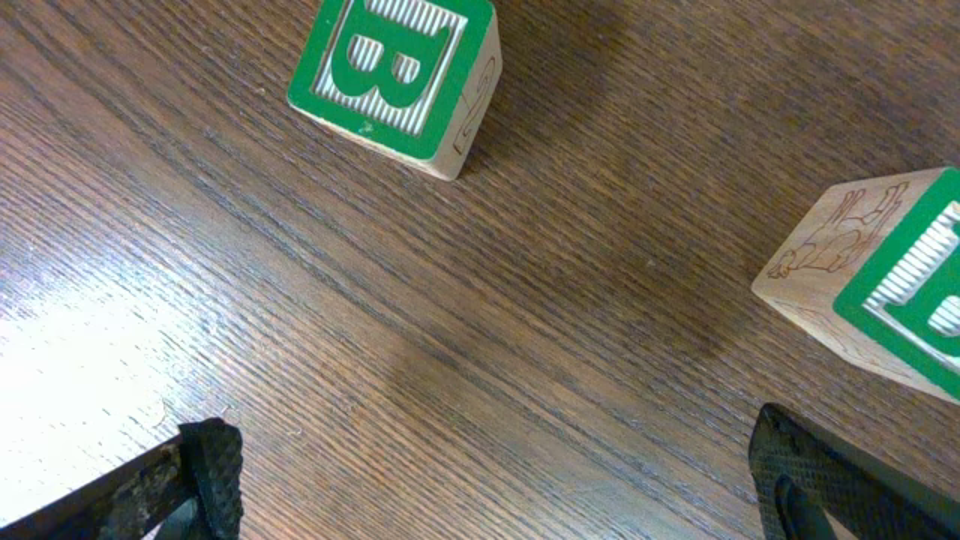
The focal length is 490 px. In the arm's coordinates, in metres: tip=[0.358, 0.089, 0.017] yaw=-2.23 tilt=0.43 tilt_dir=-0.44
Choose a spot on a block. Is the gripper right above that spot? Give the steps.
Block: pixel (401, 65)
Spot straight below the gripper: (489, 401)
Error right in the image ≈ -0.014 m
Error up in the image ≈ 0.072 m
Image right, in the arm's axes = (cos(yaw), sin(yaw)) = (cos(-2.23), sin(-2.23)) = (-0.612, -0.790)
Image up, in the arm's axes = (-sin(yaw), cos(yaw)) = (0.790, -0.612)
Move = error right × image right + error up × image up = -0.014 × (-0.612, -0.790) + 0.072 × (0.790, -0.612) = (0.065, -0.033) m
Target = tip + move = (0.358, 0.089) + (0.065, -0.033) = (0.423, 0.056) m
Length of the move = √(0.065² + (-0.033)²) = 0.073 m
Lined up (within 0.02 m)? 0.073 ≥ 0.02, so no
